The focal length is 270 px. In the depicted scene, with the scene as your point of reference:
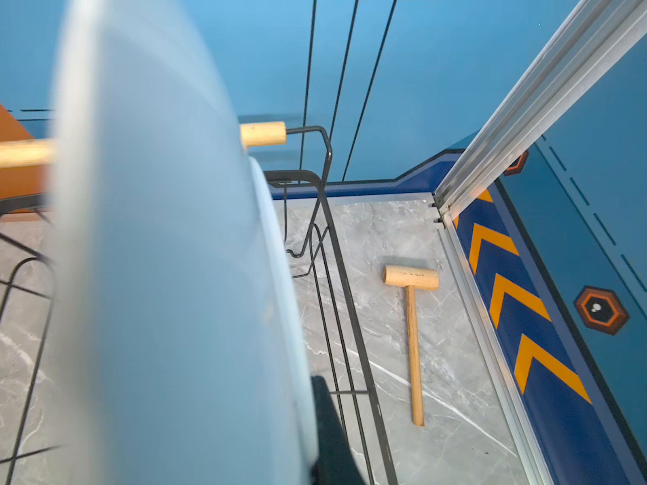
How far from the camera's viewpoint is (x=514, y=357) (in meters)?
0.421

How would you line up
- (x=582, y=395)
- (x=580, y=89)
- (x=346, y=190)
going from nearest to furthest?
(x=580, y=89)
(x=582, y=395)
(x=346, y=190)

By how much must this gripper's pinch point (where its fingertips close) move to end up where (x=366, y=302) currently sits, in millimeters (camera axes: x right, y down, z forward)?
(67, 29, 292)

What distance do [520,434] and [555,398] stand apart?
60mm

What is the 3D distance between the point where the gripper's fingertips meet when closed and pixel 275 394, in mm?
9

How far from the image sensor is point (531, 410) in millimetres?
402

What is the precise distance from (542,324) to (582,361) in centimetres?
5.1

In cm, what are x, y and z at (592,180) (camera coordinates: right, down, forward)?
(27.9, -6.2, 31.2)

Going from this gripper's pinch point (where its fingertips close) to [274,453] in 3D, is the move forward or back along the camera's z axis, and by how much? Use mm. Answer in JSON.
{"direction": "back", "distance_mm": 32}

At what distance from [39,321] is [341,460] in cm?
44.2

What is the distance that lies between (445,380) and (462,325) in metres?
0.075

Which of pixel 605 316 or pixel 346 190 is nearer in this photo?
pixel 605 316

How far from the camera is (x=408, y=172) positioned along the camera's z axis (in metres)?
0.460

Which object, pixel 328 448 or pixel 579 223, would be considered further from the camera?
pixel 579 223

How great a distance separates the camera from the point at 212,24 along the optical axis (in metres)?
0.229

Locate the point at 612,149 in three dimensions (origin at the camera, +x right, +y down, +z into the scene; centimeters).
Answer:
(28.2, -8.6, 29.4)

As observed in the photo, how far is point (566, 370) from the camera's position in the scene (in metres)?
0.352

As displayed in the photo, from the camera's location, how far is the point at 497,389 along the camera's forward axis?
369mm

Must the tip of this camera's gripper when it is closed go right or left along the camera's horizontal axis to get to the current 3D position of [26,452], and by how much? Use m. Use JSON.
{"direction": "left", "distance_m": 0.301}

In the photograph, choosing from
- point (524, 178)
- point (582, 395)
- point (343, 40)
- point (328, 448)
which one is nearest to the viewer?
point (328, 448)

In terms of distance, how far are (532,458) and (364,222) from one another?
1.145 ft

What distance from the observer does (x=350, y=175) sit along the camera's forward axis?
0.442 metres

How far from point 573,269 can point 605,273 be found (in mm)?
29

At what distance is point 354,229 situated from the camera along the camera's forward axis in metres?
0.434

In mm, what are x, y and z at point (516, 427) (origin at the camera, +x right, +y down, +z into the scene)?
(236, 214, 367)

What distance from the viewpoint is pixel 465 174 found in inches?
17.51

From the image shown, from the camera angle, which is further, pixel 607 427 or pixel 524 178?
pixel 524 178
